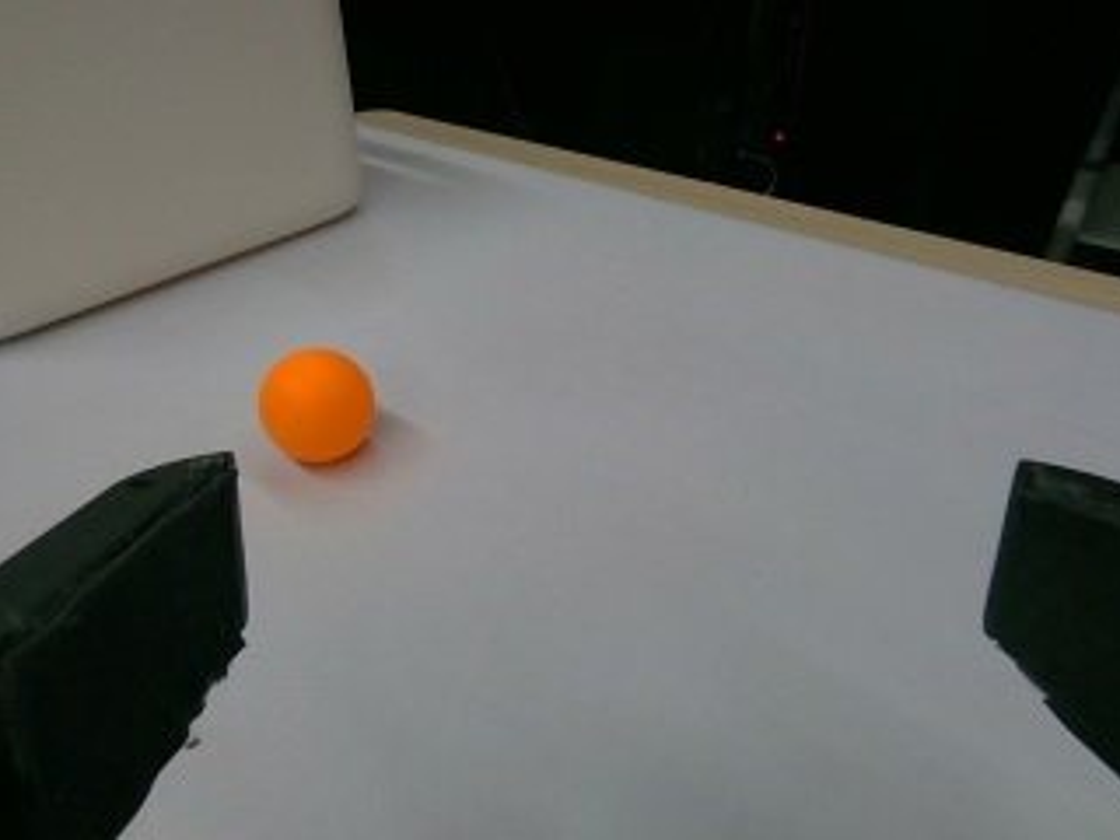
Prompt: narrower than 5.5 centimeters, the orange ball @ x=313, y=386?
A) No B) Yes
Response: B

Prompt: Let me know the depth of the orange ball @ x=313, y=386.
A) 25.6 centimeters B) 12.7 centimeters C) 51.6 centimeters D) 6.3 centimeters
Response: A

